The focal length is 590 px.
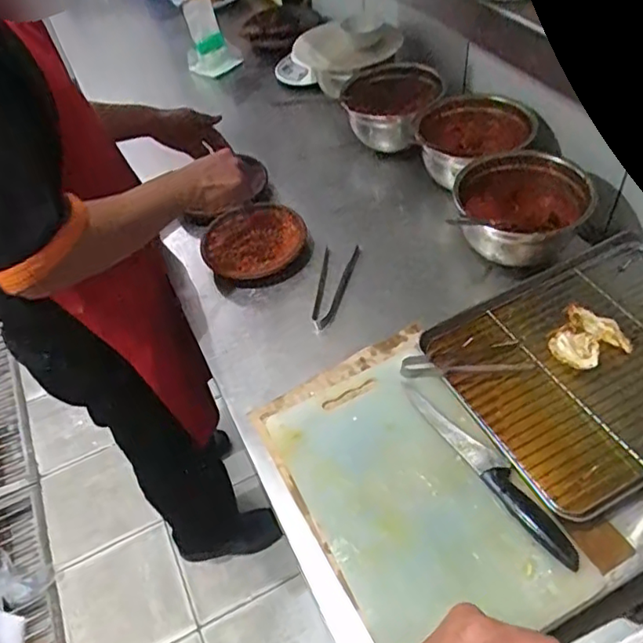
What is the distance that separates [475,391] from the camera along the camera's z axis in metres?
0.740

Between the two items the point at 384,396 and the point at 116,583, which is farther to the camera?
the point at 116,583

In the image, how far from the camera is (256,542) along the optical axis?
1489 mm

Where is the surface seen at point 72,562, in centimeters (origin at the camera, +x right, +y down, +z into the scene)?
(-65.9, 63.9, 155.2)

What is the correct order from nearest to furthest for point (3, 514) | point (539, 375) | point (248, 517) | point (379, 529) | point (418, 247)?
point (379, 529), point (539, 375), point (418, 247), point (248, 517), point (3, 514)

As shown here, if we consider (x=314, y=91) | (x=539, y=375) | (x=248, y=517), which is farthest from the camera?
(x=248, y=517)

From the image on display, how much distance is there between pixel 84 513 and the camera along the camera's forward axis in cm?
162.4

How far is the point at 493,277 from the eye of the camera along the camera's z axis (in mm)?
884

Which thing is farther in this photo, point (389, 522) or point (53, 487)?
point (53, 487)

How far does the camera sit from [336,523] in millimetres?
653

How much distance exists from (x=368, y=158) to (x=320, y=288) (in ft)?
1.093

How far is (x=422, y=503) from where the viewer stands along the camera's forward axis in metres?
0.661

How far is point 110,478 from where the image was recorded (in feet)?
5.506

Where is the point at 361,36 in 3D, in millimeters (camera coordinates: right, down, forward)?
(80, -575, 1184)

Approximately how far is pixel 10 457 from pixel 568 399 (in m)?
1.628

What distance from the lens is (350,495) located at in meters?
0.673

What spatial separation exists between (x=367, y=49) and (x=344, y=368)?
739 millimetres

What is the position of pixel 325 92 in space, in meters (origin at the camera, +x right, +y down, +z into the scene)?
(0.009, -0.477, 1.220)

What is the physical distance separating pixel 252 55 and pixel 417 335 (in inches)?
38.62

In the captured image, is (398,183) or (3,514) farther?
(3,514)

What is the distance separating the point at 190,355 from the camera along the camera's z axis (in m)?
1.028

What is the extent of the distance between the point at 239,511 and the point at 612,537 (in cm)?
104.0

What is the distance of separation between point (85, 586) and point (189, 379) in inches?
32.90
